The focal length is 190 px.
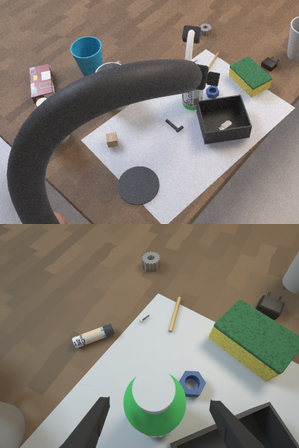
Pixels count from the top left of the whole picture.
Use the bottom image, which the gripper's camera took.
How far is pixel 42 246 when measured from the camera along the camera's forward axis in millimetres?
445

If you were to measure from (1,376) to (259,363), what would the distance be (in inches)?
14.85

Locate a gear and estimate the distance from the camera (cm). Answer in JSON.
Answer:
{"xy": [152, 263], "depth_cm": 36.8}

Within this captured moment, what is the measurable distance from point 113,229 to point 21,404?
426 mm

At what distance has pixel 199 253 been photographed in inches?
16.16

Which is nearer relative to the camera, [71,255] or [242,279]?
[242,279]

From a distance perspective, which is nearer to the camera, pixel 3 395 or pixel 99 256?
pixel 3 395

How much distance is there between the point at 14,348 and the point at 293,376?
0.437m

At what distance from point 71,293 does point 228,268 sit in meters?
0.324

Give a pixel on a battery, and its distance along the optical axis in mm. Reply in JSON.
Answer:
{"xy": [92, 336], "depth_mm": 296}

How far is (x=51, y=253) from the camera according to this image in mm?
430

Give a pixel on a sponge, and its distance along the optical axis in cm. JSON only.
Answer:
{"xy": [256, 340], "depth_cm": 25.3}

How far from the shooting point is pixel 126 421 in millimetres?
247

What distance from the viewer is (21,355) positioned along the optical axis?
0.994 ft

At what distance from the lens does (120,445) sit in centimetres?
23.4

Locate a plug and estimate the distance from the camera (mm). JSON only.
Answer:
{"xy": [270, 306], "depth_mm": 307}

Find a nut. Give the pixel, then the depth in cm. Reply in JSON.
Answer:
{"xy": [196, 377], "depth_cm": 26.1}

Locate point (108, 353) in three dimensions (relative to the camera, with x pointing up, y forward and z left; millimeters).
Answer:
(-29, 297, 66)

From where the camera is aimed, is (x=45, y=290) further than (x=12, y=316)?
Yes

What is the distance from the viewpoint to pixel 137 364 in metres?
0.287

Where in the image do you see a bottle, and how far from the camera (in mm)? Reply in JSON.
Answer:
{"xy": [154, 400], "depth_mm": 125}

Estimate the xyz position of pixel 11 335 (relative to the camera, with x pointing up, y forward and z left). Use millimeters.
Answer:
(1, 322, 238)

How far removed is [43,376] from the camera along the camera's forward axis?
0.283 m
